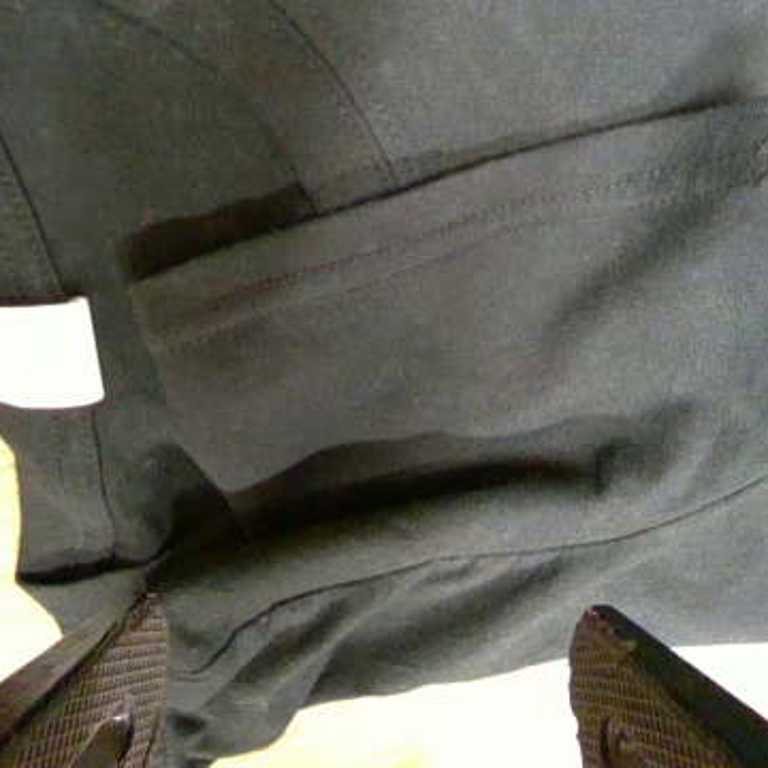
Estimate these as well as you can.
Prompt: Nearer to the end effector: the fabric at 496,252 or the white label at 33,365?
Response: fabric

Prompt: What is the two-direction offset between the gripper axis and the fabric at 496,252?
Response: right by 3.0 cm / up by 2.7 cm

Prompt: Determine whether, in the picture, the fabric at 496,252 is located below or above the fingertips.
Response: above

